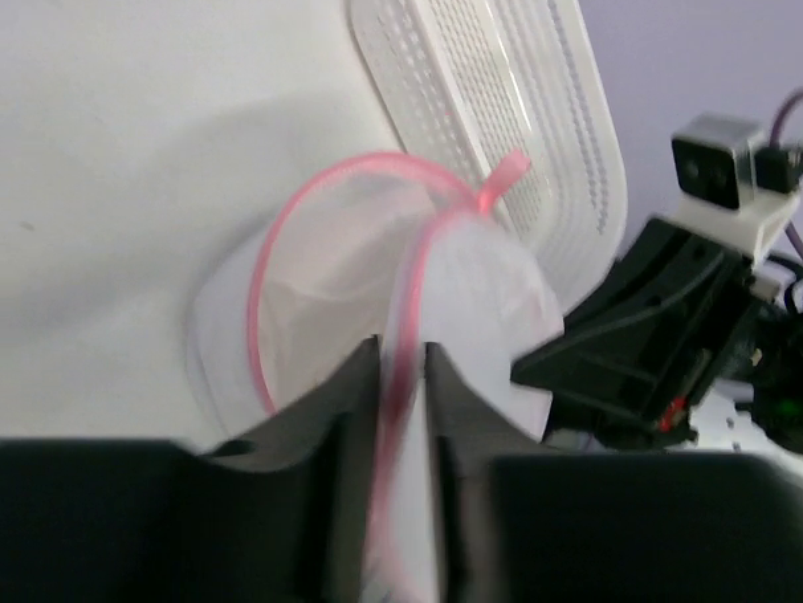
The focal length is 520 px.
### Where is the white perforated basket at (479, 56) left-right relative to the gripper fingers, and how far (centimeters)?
Should be 6 centimeters right.

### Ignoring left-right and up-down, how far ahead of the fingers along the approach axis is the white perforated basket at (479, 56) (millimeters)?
417 millimeters ahead.

